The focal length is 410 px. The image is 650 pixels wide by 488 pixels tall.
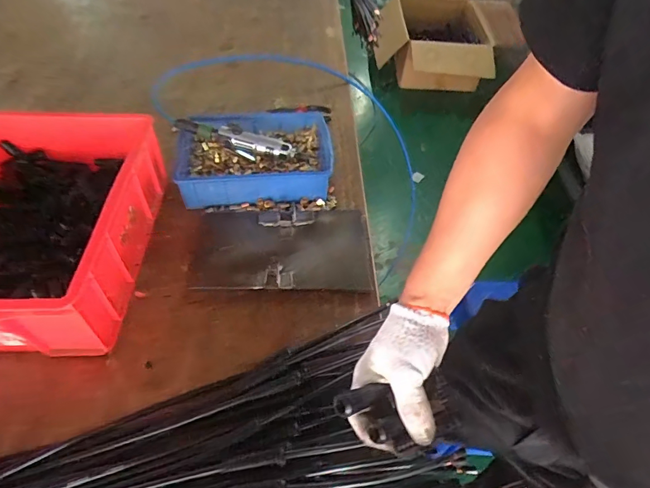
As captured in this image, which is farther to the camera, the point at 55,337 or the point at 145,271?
the point at 145,271

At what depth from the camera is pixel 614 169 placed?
0.892ft

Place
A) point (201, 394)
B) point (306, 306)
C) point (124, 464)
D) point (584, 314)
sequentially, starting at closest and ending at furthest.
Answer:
1. point (584, 314)
2. point (124, 464)
3. point (201, 394)
4. point (306, 306)

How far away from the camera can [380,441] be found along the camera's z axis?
38.6 cm

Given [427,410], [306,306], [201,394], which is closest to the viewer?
[427,410]

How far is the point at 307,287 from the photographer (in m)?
0.68

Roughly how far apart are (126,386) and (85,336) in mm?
96

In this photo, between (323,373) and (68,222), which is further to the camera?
(68,222)

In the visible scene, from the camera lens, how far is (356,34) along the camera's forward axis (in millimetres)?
2112

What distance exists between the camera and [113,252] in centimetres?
61.2

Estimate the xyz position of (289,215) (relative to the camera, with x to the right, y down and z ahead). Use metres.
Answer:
(-0.066, -0.053, 0.771)

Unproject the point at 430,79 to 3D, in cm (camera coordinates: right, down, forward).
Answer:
(61.0, -95.4, 239.4)

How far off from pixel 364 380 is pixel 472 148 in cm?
26.1

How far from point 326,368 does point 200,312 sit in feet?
0.75

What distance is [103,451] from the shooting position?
0.50 metres

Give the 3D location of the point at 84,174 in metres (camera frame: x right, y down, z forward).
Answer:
(-0.463, -0.134, 0.798)

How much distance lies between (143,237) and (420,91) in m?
2.19

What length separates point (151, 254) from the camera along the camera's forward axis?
72.2cm

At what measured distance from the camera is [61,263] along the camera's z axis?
65.1cm

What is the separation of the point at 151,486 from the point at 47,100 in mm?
1088

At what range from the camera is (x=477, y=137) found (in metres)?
0.42

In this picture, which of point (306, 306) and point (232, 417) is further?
point (306, 306)

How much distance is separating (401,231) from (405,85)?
39.18 inches
